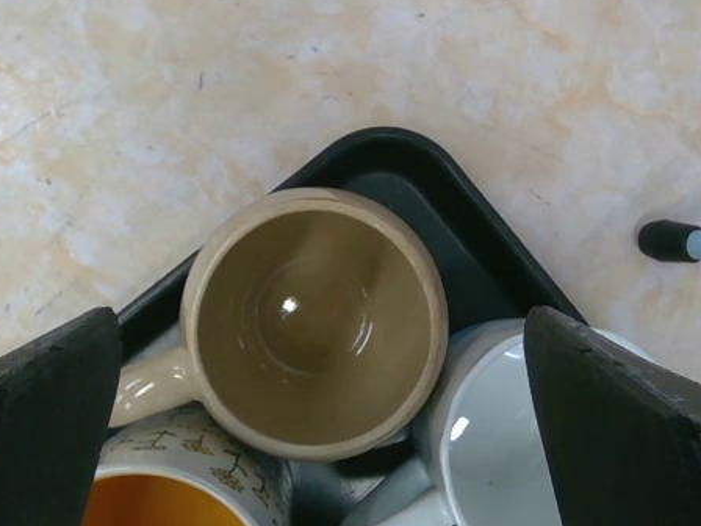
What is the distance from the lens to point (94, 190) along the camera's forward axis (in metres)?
0.311

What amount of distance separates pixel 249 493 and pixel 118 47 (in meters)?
0.217

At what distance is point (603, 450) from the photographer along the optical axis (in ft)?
0.356

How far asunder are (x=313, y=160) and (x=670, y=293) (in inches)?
7.20

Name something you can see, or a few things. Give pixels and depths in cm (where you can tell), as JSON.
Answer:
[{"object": "beige cup", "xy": [302, 378], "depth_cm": 29.3}, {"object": "white cup", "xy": [506, 454]}]

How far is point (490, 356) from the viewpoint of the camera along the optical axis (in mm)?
235

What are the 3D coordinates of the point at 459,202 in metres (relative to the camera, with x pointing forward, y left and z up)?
(0.305, -0.049, 0.027)

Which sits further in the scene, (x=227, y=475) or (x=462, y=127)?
(x=462, y=127)

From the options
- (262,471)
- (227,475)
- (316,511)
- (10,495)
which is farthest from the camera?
(316,511)

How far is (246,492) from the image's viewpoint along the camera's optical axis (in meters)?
0.206

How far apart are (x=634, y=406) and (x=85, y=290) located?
26.6 centimetres

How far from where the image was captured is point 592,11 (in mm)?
330

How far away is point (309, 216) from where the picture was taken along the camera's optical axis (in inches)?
9.38

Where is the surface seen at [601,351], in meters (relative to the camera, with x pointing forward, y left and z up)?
(0.114, -0.042, -0.015)

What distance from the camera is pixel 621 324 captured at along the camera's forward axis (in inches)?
12.79

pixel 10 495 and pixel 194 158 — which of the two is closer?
pixel 10 495

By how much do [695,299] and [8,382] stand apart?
31.5 centimetres

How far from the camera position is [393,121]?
321 mm
